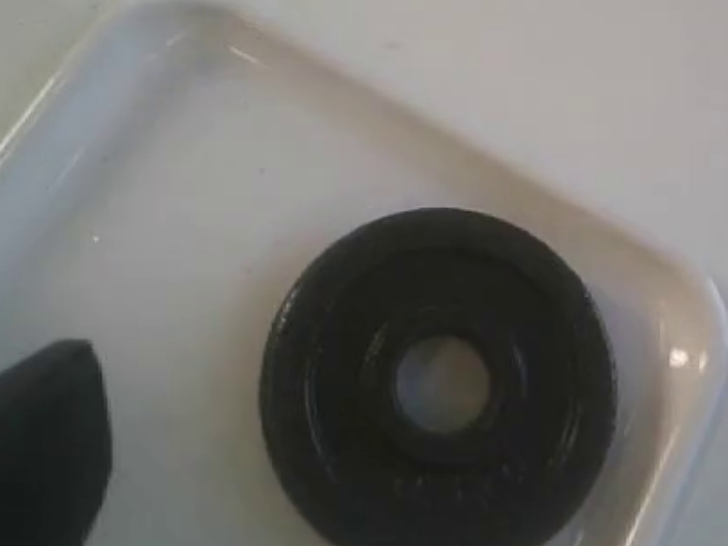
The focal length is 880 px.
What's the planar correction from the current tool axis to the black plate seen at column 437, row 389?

Left: 0.9 centimetres, down: 5.2 centimetres

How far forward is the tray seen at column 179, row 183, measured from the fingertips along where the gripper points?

13.7 centimetres

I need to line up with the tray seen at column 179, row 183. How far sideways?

Left: 8.2 centimetres

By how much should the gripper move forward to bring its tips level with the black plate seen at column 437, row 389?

10.1 centimetres

